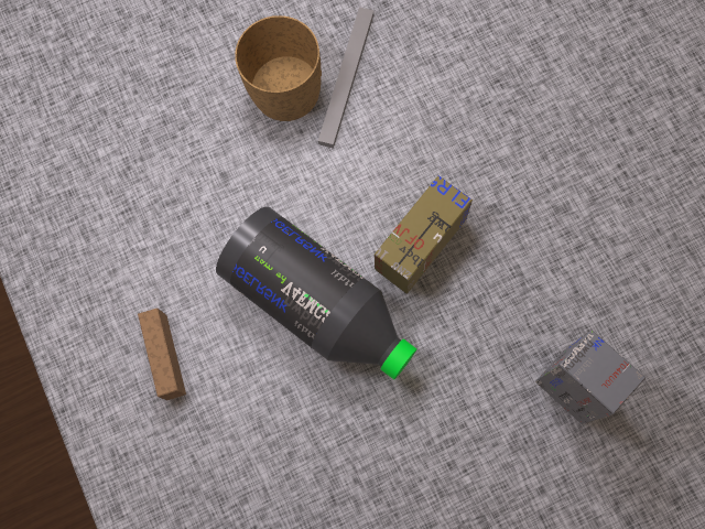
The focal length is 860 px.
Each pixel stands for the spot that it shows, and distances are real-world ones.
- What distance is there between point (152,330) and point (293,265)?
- Approx. 0.13m.
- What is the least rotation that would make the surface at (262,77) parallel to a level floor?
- Approx. 1°.
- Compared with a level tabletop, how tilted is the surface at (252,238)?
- Approx. 3°.
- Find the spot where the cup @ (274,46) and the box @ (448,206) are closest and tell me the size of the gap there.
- Approx. 0.13m.
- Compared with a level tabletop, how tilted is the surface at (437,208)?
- Approx. 0°.
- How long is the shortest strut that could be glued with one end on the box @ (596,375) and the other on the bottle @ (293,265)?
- Approx. 0.10m.
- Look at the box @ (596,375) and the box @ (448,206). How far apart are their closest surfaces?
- Approx. 0.12m.
